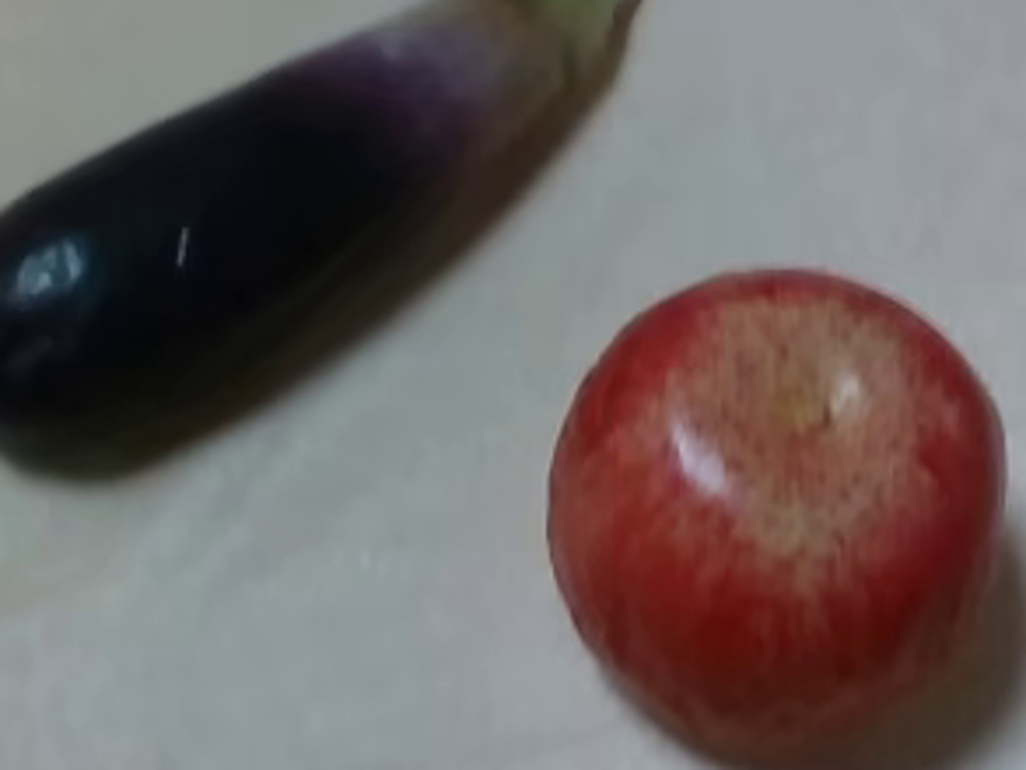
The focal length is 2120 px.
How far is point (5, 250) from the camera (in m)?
0.373
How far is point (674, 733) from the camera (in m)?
0.377
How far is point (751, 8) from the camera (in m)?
0.448
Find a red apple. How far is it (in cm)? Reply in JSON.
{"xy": [782, 453], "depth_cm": 32.8}
